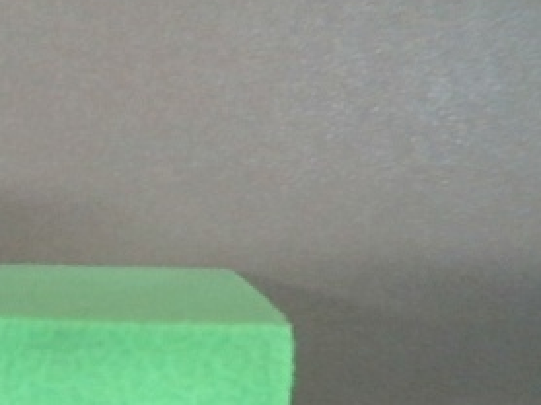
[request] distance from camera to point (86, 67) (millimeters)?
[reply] 159 millimeters
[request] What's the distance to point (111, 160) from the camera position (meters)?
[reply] 0.161 meters
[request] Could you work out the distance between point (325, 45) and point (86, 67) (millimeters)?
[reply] 52 millimeters
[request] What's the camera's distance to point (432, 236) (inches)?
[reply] 6.9 inches
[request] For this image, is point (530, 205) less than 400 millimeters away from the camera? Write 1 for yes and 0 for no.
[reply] 1
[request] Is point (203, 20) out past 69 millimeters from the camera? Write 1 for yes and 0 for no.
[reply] 1
